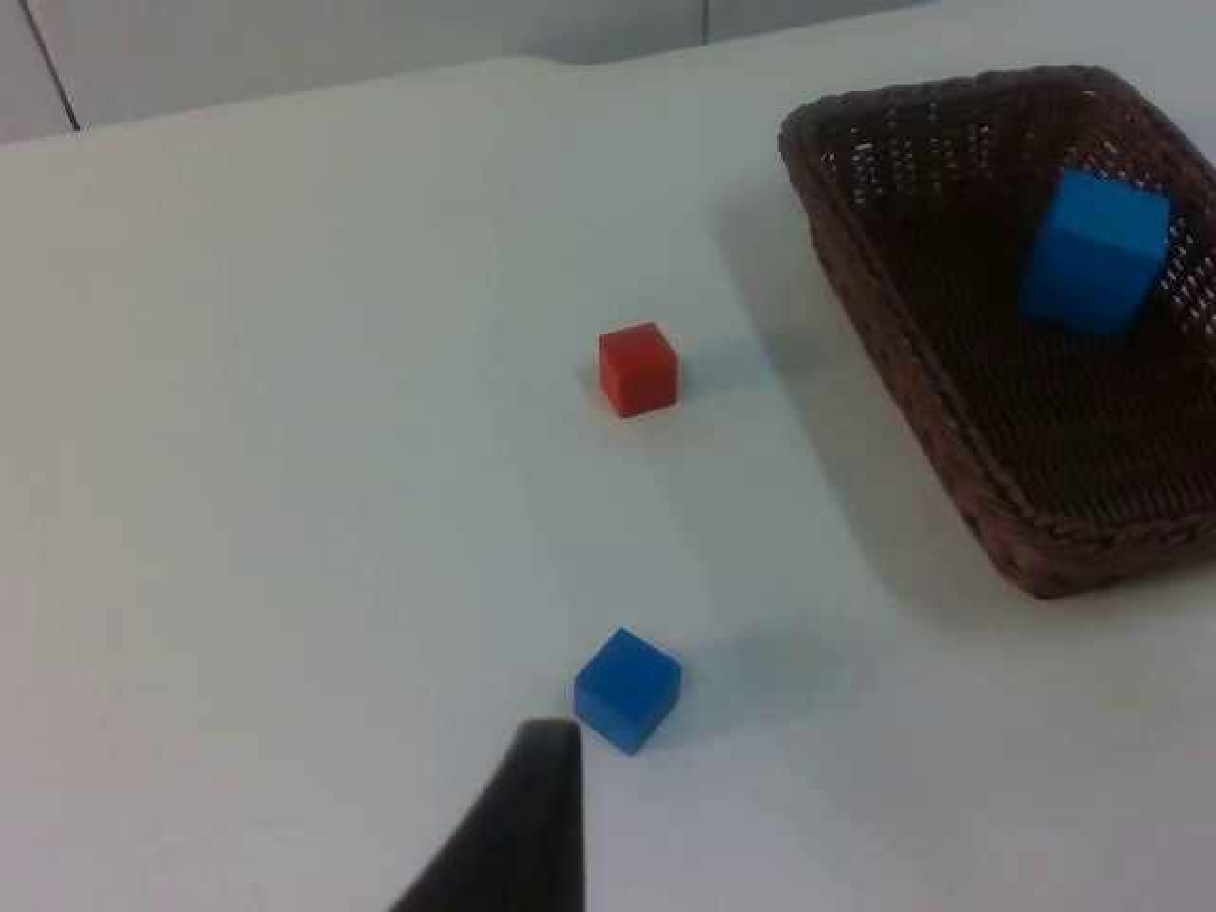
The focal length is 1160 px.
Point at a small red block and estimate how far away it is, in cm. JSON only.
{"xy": [639, 365], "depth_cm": 52.7}
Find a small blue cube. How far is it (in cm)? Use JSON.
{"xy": [627, 688], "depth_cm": 42.0}
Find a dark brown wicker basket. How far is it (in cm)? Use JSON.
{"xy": [1070, 445], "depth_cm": 51.7}
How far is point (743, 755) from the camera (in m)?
0.431
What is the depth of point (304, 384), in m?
0.560
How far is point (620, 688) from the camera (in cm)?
42.0
